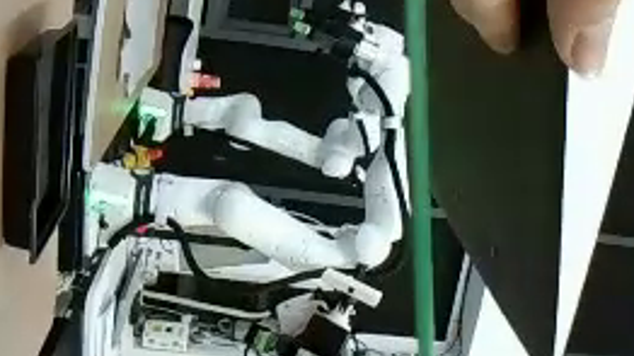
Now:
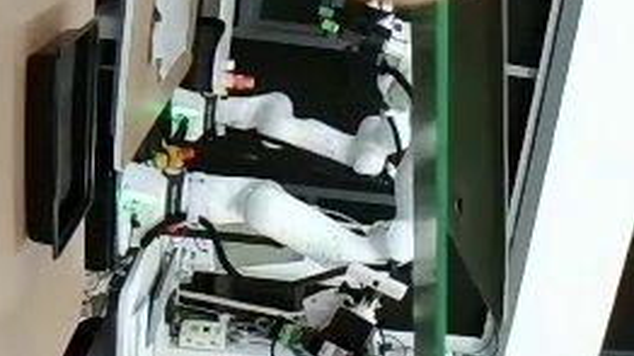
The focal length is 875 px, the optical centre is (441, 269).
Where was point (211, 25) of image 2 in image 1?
[180, 23]
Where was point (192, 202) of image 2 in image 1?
[160, 203]
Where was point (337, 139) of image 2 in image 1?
[305, 141]
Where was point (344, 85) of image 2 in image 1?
[313, 87]
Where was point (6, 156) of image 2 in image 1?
out of view
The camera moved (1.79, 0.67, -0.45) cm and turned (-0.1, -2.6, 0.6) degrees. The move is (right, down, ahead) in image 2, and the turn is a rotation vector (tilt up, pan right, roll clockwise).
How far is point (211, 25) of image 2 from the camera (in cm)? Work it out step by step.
In image 1: (180, 23)
Lens distortion: too large to triangulate
Estimated depth ≈ 369.0 cm
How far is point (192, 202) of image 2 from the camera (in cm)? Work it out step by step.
In image 1: (160, 203)
Lens distortion: too large to triangulate
Estimated depth ≈ 199.4 cm
